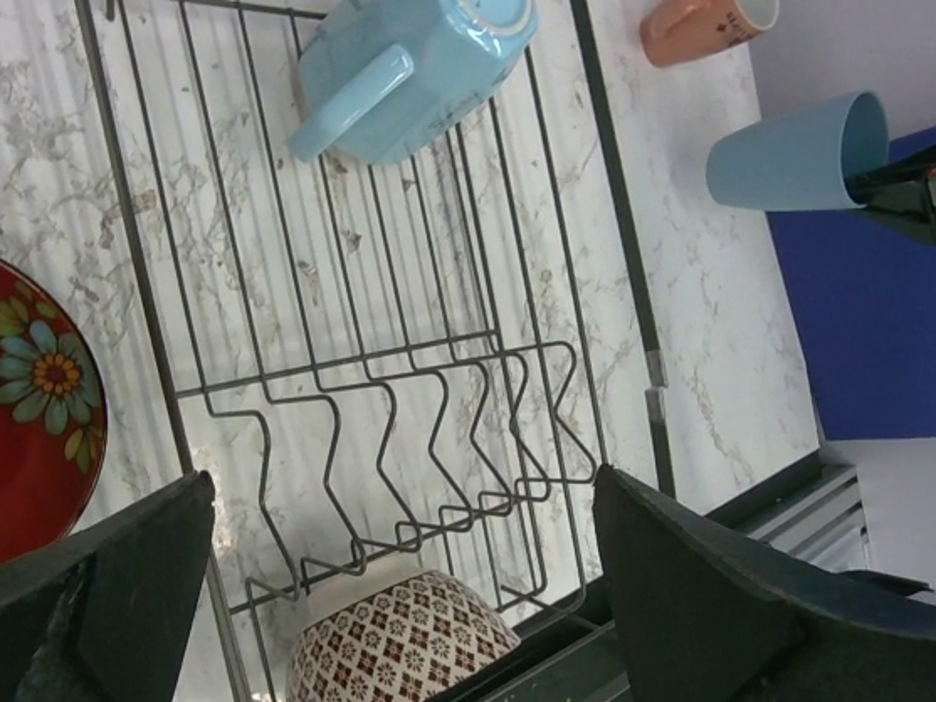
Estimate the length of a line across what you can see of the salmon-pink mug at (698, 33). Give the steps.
Physical span ≈ 9.1 cm
Opposite edges: (641, 33), (758, 33)
Span in pixels = 758 - 641 = 117 px
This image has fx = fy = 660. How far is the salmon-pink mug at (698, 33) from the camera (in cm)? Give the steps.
Depth = focal length × physical span / span in pixels = 660 × 9.1 / 117 = 51.3 cm
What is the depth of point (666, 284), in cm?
55.7
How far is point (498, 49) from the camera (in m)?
0.28
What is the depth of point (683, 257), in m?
0.57
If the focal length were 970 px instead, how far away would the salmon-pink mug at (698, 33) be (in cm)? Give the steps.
Depth = focal length × physical span / span in pixels = 970 × 9.1 / 117 = 75.4 cm
